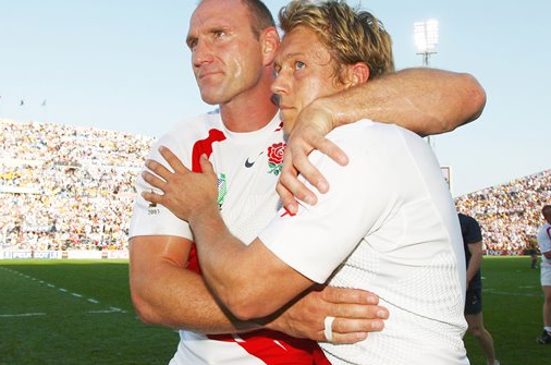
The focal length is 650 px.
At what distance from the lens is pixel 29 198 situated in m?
52.8

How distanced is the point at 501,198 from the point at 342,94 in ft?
206

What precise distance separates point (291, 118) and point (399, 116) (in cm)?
39

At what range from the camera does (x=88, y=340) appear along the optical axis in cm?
1101

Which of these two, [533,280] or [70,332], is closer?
[70,332]

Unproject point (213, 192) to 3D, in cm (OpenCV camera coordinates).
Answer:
(-24, 4, 260)

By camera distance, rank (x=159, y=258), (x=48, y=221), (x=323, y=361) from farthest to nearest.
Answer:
1. (x=48, y=221)
2. (x=159, y=258)
3. (x=323, y=361)

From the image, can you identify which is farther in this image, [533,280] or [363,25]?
[533,280]

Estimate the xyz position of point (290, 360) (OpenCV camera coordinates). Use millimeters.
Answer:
(62, 752, 2777)

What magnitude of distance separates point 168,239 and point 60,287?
19.7 meters

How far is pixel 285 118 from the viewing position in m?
2.34

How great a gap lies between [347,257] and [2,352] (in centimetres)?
950

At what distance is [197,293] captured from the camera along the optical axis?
2402mm

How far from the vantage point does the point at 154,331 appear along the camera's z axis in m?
11.9

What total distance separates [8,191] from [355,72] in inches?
2176

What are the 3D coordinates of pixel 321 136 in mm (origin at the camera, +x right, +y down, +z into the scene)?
(138, -137, 1947)

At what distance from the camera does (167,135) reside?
3.10 meters

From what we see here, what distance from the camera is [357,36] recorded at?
7.36 feet

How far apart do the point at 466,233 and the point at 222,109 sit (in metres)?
6.26

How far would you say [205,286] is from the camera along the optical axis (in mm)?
2412

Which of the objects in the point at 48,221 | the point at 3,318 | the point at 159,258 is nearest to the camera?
the point at 159,258

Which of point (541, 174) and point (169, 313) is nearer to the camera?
point (169, 313)

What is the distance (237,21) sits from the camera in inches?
124
